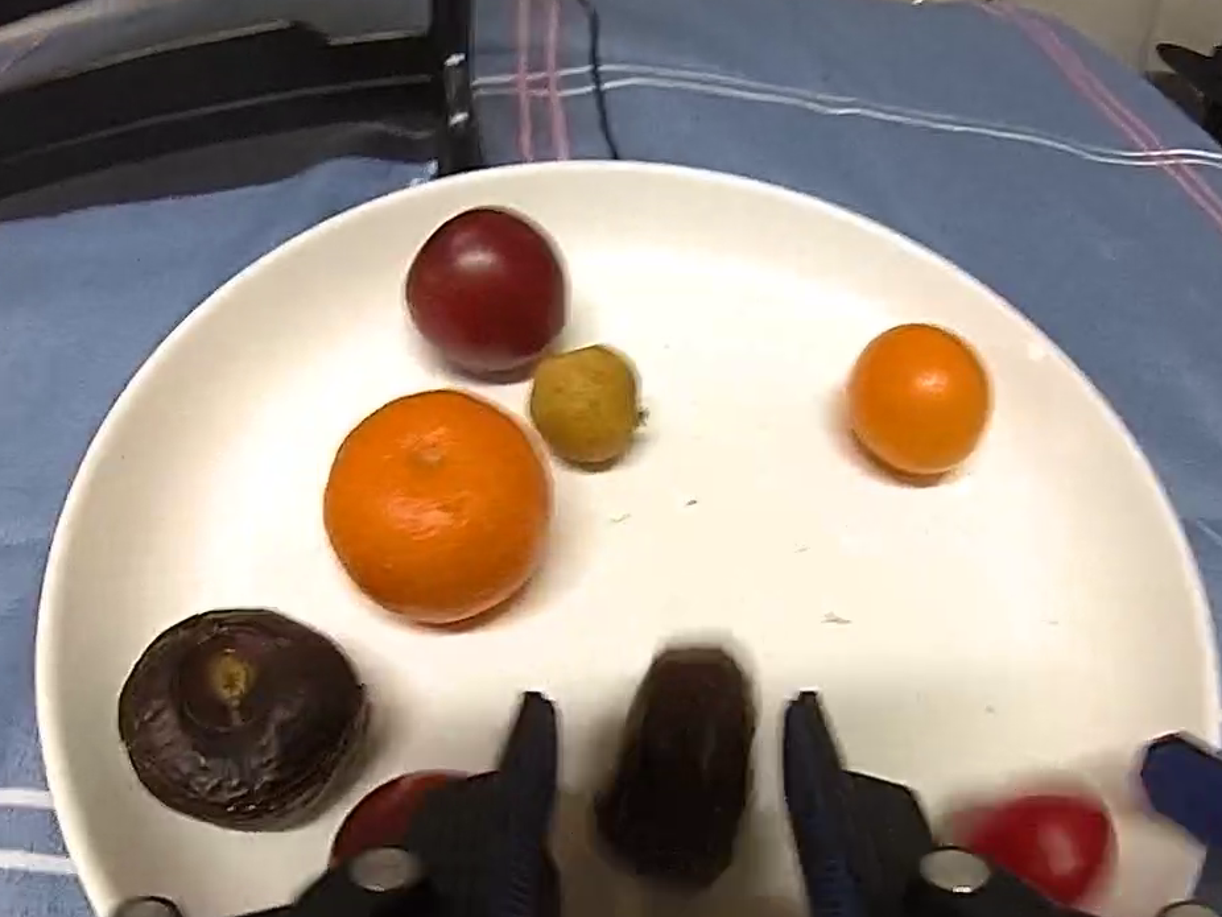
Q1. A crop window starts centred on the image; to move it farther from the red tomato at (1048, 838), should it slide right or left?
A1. left

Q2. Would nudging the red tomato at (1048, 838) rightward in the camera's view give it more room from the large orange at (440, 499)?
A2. yes

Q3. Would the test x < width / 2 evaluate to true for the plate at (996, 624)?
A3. no

